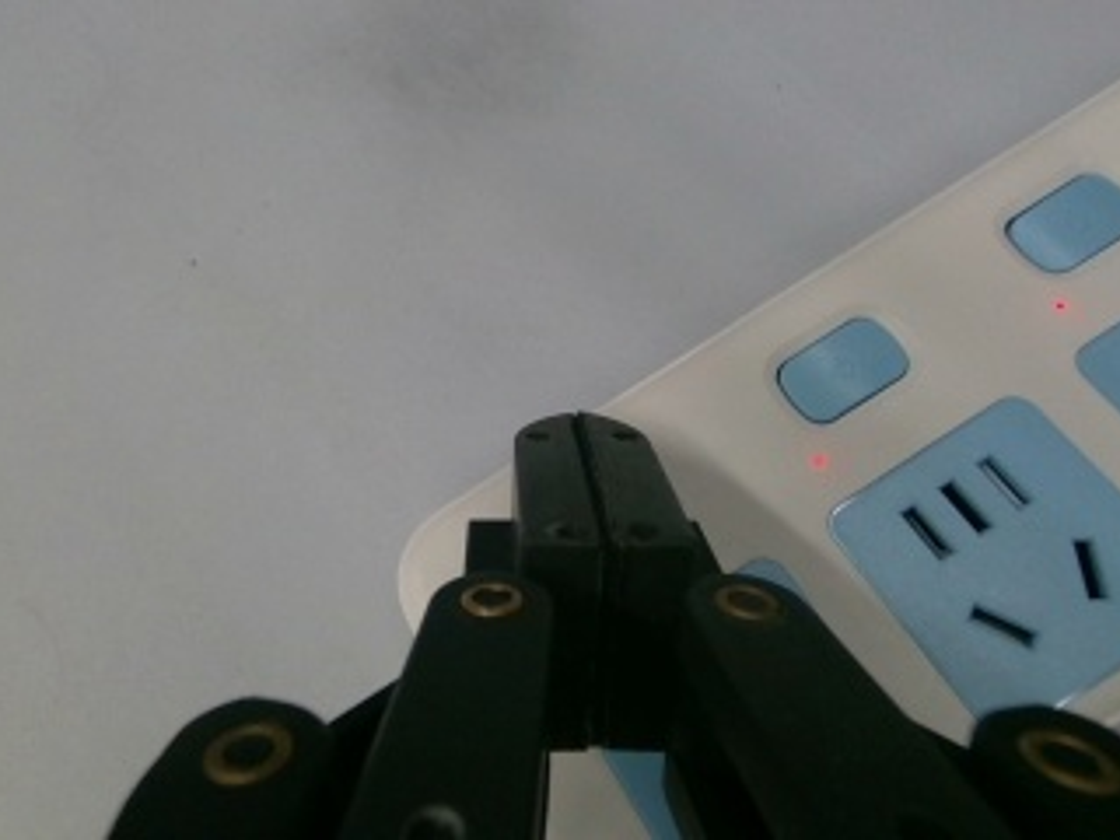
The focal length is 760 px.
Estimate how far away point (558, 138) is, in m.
0.168
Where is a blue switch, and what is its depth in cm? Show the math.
Pixel: (845, 365)
Endpoints: (792, 401), (889, 339)
Span in pixels = sqrt((889 - 792)^2 + (401 - 339)^2) = 115 px
Real span ≈ 1.7 cm
Depth = focal length * real span / span in pixels = 760 * 1.7 / 115 = 11.2 cm
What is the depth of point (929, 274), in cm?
11.4
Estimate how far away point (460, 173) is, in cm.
17.0
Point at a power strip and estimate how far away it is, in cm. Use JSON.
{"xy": [981, 435], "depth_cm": 10.4}
